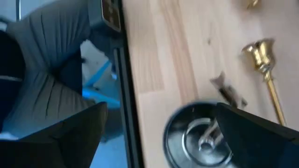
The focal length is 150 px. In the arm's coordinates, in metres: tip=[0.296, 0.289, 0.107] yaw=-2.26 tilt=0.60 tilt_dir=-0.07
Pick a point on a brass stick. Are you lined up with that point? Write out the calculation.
Brass stick: at (266, 75)
Spot straight below the gripper: (185, 105)
Offset right in the picture ~ 0.092 m
Offset up in the picture ~ 0.034 m
Picture right, in the arm's axes = (cos(yaw), sin(yaw)) = (cos(-2.26), sin(-2.26)) = (-0.636, -0.772)
Picture up, in the arm's axes = (-sin(yaw), cos(yaw)) = (0.772, -0.636)
Move = offset right * picture right + offset up * picture up = 0.092 * (-0.636, -0.772) + 0.034 * (0.772, -0.636) = (-0.032, -0.093) m
Target = tip + move = (0.296, 0.289) + (-0.032, -0.093) = (0.264, 0.196) m
Distance to move = sqrt((-0.032)**2 + (-0.093)**2) = 0.098 m
Lined up (within 0.02 m)? 0.098 >= 0.02, so no
